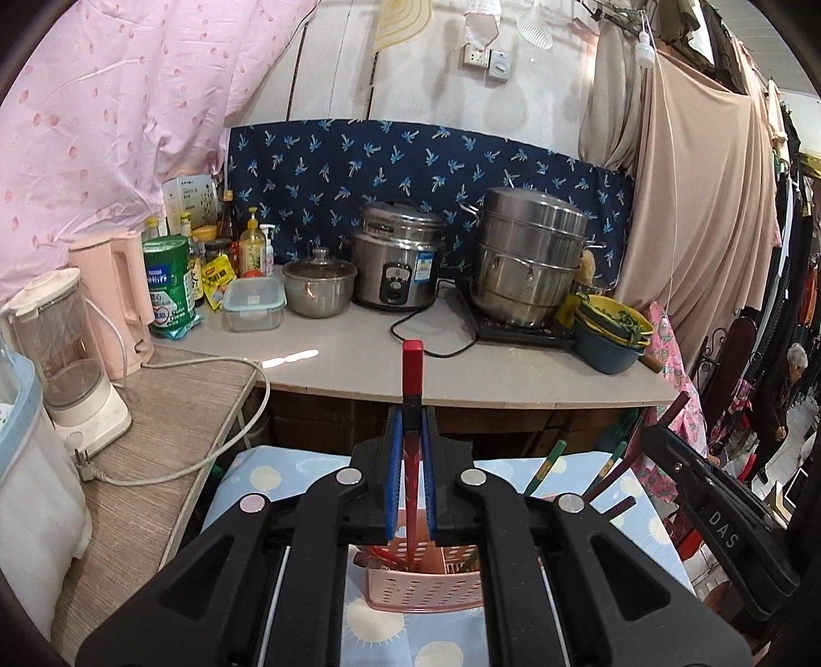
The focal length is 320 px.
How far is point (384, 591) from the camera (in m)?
0.213
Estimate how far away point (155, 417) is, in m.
0.334
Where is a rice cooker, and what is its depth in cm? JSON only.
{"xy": [397, 249], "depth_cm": 73.1}
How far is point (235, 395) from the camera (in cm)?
42.1
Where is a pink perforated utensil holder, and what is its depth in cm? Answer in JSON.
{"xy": [426, 591], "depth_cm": 20.7}
